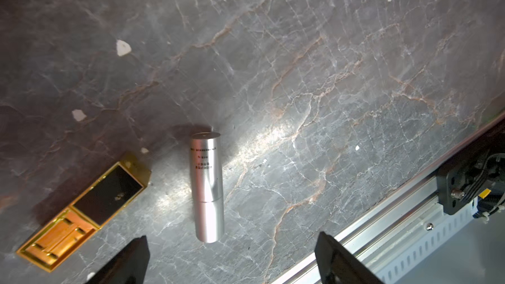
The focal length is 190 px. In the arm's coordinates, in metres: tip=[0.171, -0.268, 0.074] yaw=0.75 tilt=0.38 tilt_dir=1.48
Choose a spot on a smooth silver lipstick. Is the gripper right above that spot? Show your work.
Smooth silver lipstick: pixel (206, 186)
Going straight down, the gripper lands at: (214, 196)
Offset right in the image ~ -0.006 m
Offset up in the image ~ 0.008 m
Image right, in the arm's axes = (cos(yaw), sin(yaw)) = (cos(0.75), sin(0.75)) = (0.732, 0.682)
Image up, in the arm's axes = (-sin(yaw), cos(yaw)) = (-0.682, 0.732)
Move = offset right * image right + offset up * image up = -0.006 * (0.732, 0.682) + 0.008 * (-0.682, 0.732) = (-0.010, 0.002) m
Target = tip + move = (0.171, -0.268) + (-0.010, 0.002) = (0.161, -0.266) m
Length of the move = sqrt((-0.010)**2 + 0.002**2) = 0.010 m
Lined up (within 0.02 m)? 0.010 < 0.02, so yes
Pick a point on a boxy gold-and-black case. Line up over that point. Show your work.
Boxy gold-and-black case: pixel (86, 210)
Going straight down, the gripper lands at: (214, 196)
Offset right in the image ~ -0.078 m
Offset up in the image ~ 0.006 m (measured parallel to the ground, though from here the point appears below the landing spot)
Image right, in the arm's axes = (cos(yaw), sin(yaw)) = (cos(0.75), sin(0.75)) = (0.732, 0.682)
Image up, in the arm's axes = (-sin(yaw), cos(yaw)) = (-0.682, 0.732)
Move = offset right * image right + offset up * image up = -0.078 * (0.732, 0.682) + 0.006 * (-0.682, 0.732) = (-0.061, -0.049) m
Target = tip + move = (0.171, -0.268) + (-0.061, -0.049) = (0.110, -0.317) m
Length of the move = sqrt((-0.061)**2 + (-0.049)**2) = 0.078 m
Lined up before moving (within 0.02 m)? 0.078 >= 0.02, so no
